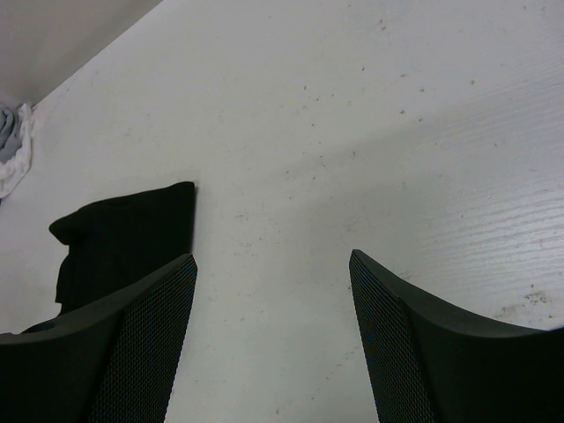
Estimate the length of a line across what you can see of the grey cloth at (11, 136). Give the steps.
Real span ≈ 9.6 cm
Edge pixels: (11, 109), (11, 158)
Apparent span = 158 - 109 = 49 px
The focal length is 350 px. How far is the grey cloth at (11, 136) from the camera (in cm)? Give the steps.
Distance from the camera = focal length * real span / apparent span = 350 * 9.6 / 49 = 68.6 cm
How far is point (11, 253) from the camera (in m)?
0.570
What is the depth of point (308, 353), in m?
0.234
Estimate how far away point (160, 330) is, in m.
0.107
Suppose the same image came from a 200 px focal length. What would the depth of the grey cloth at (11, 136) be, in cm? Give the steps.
Distance from the camera = focal length * real span / apparent span = 200 * 9.6 / 49 = 39.2 cm
